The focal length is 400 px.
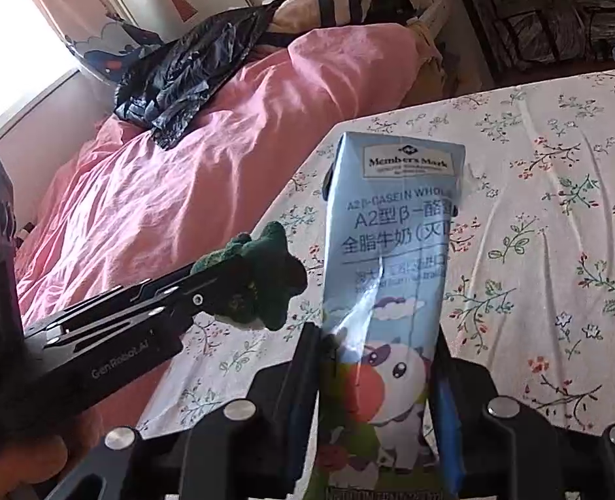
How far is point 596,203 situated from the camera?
8.36 inches

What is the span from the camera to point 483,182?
0.948ft

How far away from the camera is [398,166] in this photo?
11.3 centimetres

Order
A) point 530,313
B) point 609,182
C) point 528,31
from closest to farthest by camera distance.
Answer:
point 530,313, point 609,182, point 528,31

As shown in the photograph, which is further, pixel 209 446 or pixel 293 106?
pixel 293 106

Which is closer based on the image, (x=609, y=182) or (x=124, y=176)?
(x=609, y=182)

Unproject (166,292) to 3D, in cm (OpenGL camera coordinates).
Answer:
(-6.6, -2.0, -18.0)

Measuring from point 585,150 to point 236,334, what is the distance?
0.313 m

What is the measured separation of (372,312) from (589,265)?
0.164 metres

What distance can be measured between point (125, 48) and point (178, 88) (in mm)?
693

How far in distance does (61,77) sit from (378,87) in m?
1.453

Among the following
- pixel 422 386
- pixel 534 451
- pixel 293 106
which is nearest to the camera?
pixel 534 451

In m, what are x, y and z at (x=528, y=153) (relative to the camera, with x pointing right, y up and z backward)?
(0.175, 0.078, -0.281)

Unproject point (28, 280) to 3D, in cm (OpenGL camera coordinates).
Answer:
(-73.0, -8.2, -85.7)

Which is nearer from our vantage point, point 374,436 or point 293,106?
point 374,436

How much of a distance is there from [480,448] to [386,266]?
0.055 m

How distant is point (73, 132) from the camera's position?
138.4cm

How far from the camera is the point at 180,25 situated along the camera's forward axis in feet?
4.762

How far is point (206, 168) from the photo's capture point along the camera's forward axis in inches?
19.35

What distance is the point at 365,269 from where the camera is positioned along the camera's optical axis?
0.111 m

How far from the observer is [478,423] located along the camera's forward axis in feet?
0.238

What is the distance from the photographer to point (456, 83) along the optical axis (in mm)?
1063

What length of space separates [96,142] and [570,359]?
1445mm
